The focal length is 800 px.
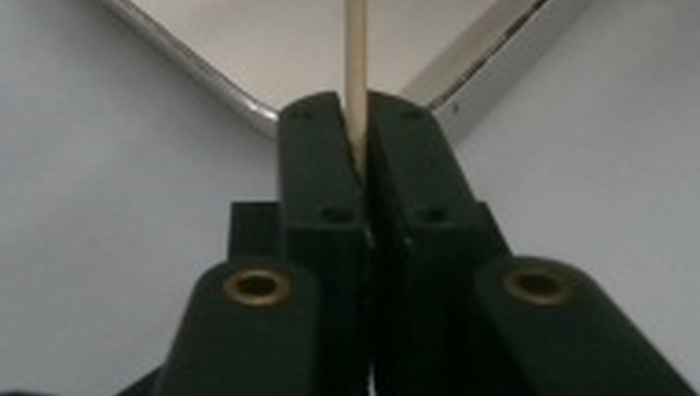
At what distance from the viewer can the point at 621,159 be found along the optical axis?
0.601 ft

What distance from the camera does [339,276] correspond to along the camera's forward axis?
78 millimetres

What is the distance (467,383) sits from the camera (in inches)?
2.87

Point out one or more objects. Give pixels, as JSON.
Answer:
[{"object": "wooden skewer", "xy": [357, 20]}]

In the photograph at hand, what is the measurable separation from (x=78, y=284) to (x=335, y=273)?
0.276ft

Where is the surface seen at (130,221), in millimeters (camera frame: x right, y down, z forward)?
(-43, 5, 153)

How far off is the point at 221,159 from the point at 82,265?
3.6 cm

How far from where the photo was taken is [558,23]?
0.658 feet

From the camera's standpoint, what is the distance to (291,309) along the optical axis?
68mm

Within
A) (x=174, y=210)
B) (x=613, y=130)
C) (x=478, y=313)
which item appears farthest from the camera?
(x=613, y=130)

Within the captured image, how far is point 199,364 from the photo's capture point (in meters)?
0.061

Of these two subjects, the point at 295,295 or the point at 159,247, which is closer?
the point at 295,295

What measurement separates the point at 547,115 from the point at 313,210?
11.9 cm

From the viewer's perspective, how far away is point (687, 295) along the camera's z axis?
0.555 ft

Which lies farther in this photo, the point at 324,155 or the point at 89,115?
the point at 89,115

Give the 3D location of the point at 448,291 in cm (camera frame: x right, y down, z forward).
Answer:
(0.9, 0.8, 7.5)

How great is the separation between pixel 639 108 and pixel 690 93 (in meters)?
0.015

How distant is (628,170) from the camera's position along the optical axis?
18.2 cm
